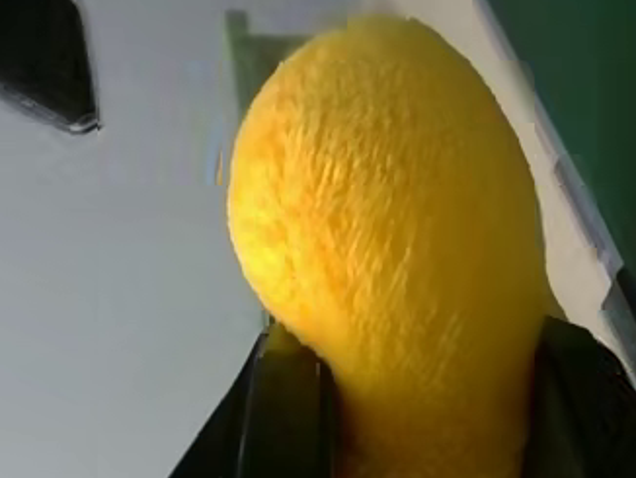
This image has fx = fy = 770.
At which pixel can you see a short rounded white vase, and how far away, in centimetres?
I can't see the short rounded white vase here.

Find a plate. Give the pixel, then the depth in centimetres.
I can't see the plate here.

